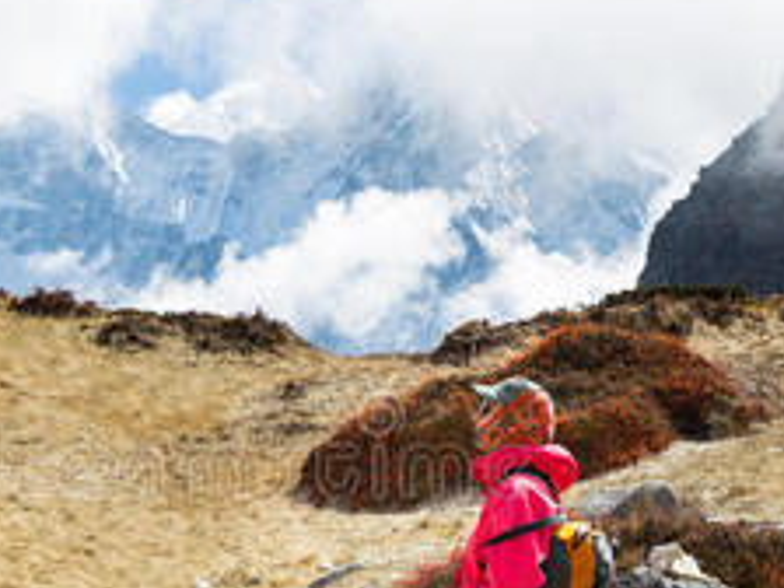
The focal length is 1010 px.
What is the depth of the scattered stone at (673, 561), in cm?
645.3
